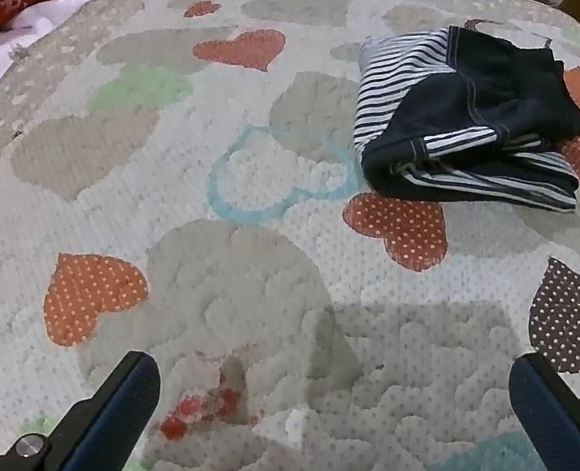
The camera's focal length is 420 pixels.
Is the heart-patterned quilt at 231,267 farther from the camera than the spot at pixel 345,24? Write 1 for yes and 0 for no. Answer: 0
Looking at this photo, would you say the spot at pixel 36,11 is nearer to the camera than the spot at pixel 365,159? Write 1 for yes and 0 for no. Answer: 0
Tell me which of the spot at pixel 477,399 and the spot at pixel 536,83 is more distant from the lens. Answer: The spot at pixel 536,83
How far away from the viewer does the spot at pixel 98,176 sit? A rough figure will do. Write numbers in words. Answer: Ten inches
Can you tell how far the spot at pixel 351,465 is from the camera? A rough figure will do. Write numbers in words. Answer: Six inches
